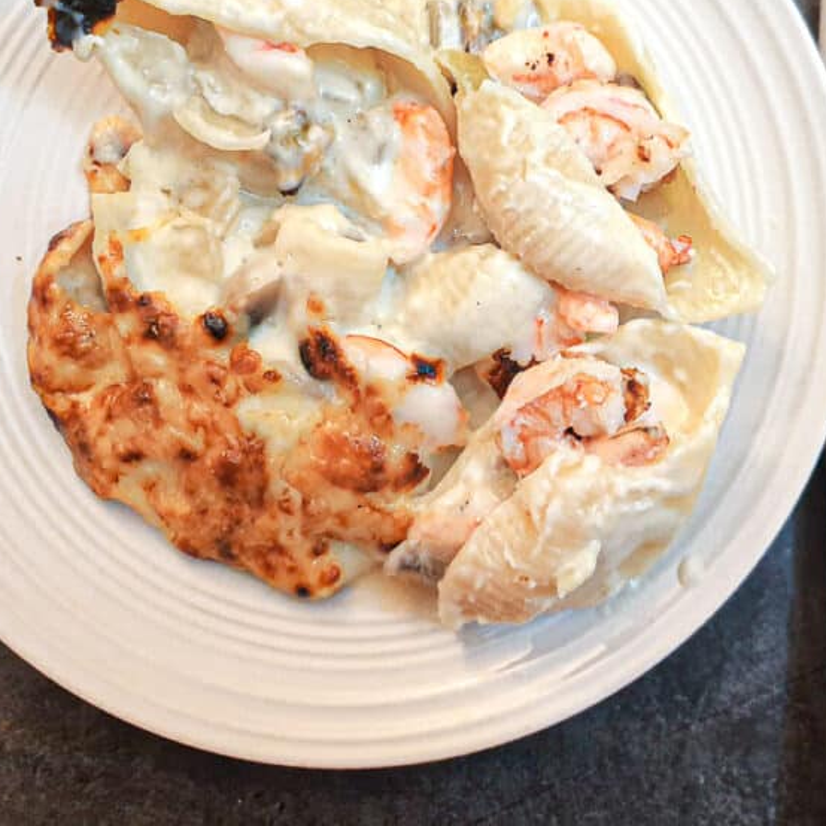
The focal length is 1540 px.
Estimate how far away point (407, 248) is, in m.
0.339
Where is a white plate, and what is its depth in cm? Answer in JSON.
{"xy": [23, 184], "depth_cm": 36.3}
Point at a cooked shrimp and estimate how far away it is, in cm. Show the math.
Location: (576, 415)
Opposite edges: (491, 418), (650, 413)
Apparent span = sqrt((650 - 491)^2 + (418 - 413)^2) = 159 px
Real span: about 3.4 cm
Depth = focal length * real span / apparent span = 1540 * 3.4 / 159 = 32.9 cm
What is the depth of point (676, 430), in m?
0.338
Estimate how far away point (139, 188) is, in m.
0.346
